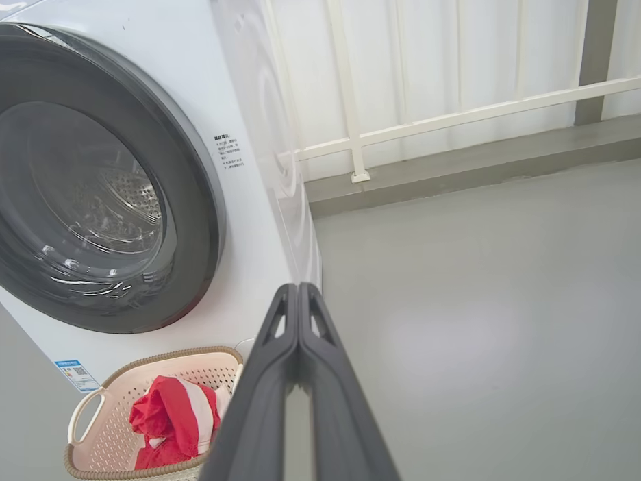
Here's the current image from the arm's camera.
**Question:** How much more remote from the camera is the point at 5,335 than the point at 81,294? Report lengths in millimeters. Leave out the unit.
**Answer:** 537

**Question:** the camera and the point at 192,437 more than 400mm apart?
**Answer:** yes

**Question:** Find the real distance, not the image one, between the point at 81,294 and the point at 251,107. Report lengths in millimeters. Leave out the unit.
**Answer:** 445

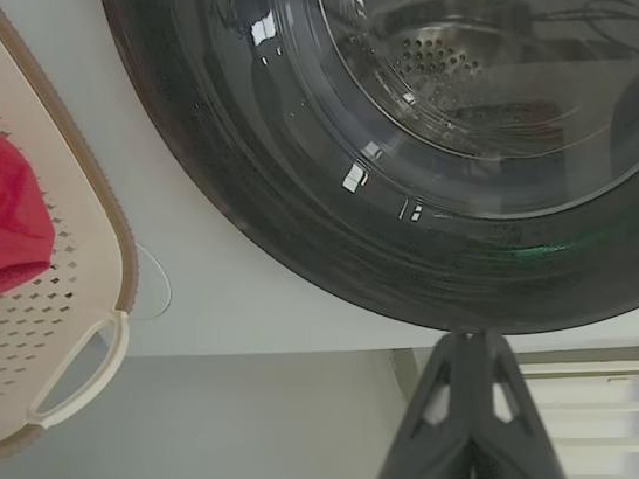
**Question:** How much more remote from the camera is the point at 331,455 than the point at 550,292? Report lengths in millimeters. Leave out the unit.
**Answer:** 812

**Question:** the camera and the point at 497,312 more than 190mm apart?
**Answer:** yes

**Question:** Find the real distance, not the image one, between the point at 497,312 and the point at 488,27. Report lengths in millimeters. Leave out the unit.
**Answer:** 224

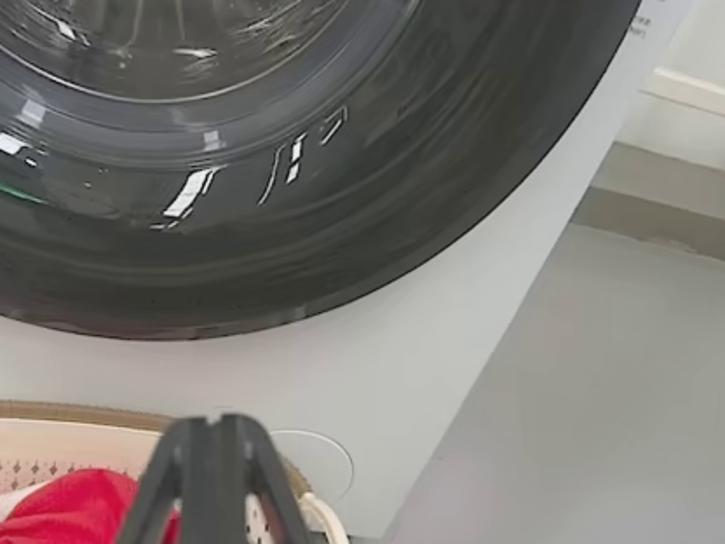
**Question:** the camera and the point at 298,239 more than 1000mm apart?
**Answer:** no

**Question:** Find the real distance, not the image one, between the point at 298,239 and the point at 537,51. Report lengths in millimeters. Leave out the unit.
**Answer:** 158

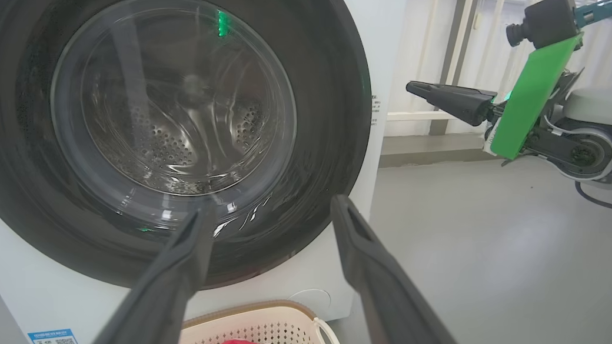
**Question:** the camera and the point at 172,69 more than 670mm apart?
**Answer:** no

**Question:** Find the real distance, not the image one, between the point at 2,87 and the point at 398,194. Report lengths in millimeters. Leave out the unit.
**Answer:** 1221

